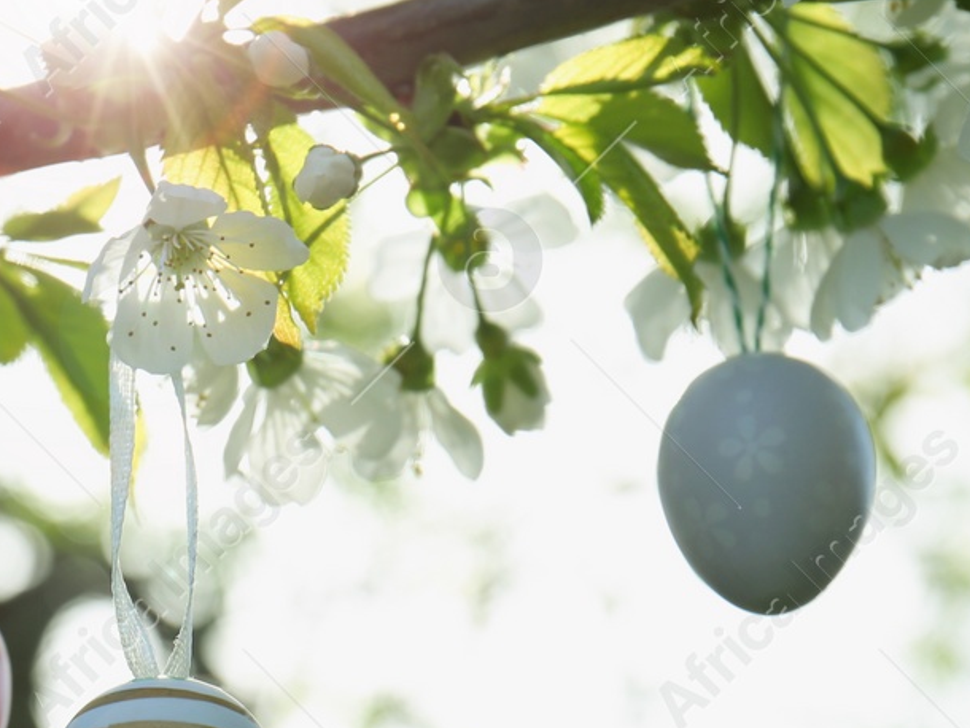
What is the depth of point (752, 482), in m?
0.639
